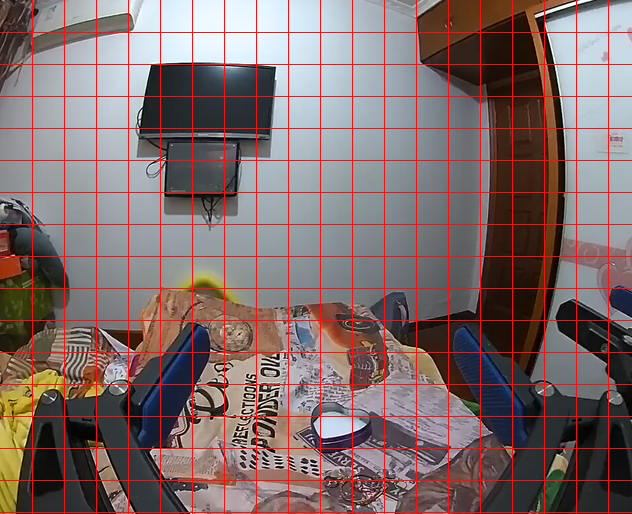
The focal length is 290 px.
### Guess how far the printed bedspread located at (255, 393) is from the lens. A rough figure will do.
The printed bedspread located at (255, 393) appears at a camera distance of 508mm.

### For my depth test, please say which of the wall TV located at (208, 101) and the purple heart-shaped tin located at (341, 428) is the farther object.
Of the wall TV located at (208, 101) and the purple heart-shaped tin located at (341, 428), the more remote from the camera is the wall TV.

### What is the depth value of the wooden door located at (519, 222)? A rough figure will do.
From the viewpoint of this photo, the wooden door located at (519, 222) is 1742mm away.

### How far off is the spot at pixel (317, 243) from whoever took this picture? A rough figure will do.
Seen from the camera, the spot at pixel (317, 243) lies at a depth of 1722mm.

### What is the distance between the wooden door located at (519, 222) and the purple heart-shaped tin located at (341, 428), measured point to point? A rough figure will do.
Measured point to point, the wooden door located at (519, 222) and the purple heart-shaped tin located at (341, 428) are 2017mm apart.

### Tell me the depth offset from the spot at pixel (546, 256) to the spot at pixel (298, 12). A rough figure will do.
Measured from the camera, the spot at pixel (298, 12) sits behind the spot at pixel (546, 256) by 393mm.

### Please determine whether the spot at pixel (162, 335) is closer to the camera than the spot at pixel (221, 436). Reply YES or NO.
NO

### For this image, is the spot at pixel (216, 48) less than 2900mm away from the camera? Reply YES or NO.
YES

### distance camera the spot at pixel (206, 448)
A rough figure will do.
By my estimate, the spot at pixel (206, 448) is 335mm from the camera.

